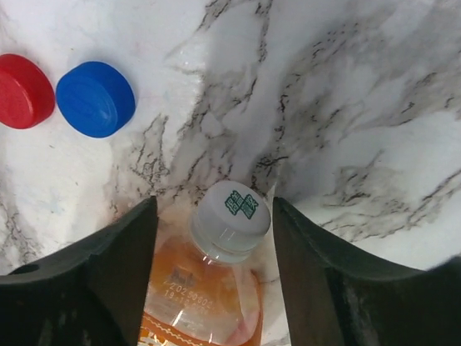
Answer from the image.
Operator: Answer up or down. In the frame, which way is the white cap at pixel (230, 220) from the red cap at pixel (14, 90)?
Robot: Down
Operator: If the robot picked up the blue cap at pixel (96, 101), which horizontal direction would it need to carry it to reach the red cap at pixel (14, 90)?
Robot: Left
Operator: Is the white cap at pixel (230, 220) too wide for the jaws at an opening of 1 centimeter? Return a boolean.
Robot: True
Operator: The white cap at pixel (230, 220) stays where it is. Does the blue cap at pixel (96, 101) need to be moved left or right to reach it?
Robot: Right
Operator: Relative to the photo, should the white cap at pixel (230, 220) be pushed down or up so it arrives at the blue cap at pixel (96, 101)?
Robot: Up
